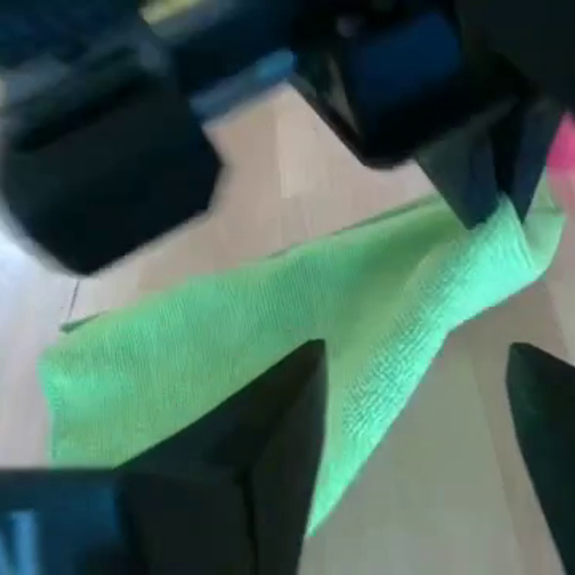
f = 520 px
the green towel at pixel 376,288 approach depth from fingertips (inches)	7
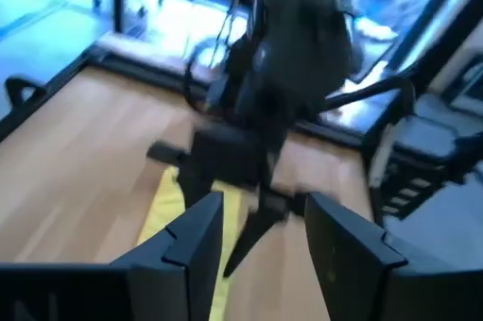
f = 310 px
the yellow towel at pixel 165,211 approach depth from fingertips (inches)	14
